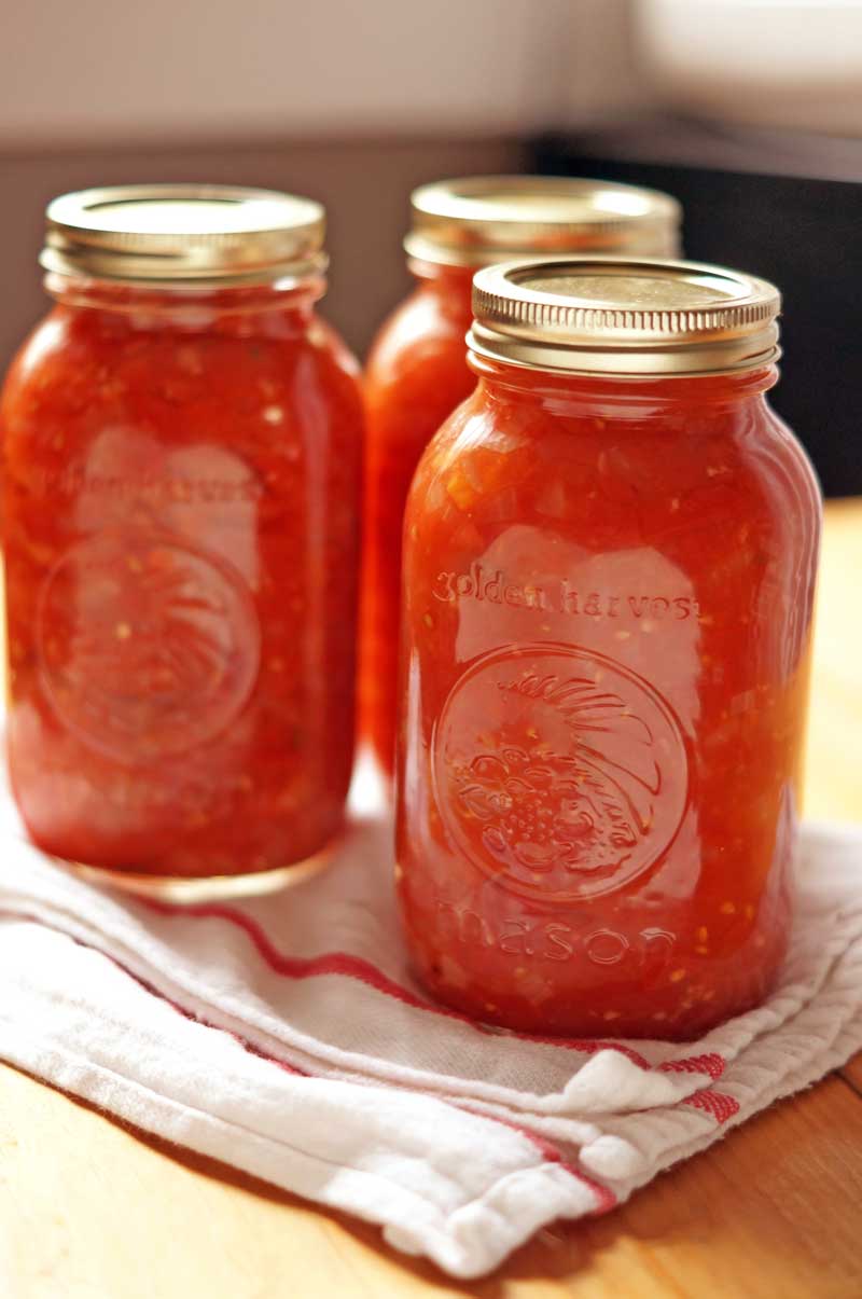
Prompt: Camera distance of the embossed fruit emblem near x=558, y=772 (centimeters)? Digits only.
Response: 58.3

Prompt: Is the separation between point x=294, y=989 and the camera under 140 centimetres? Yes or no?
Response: yes

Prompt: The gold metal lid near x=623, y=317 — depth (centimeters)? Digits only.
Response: 55.6

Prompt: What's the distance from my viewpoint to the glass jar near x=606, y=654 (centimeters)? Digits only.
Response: 57.3

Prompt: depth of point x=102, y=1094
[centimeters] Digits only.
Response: 57.6

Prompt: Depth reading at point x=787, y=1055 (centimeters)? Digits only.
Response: 59.3

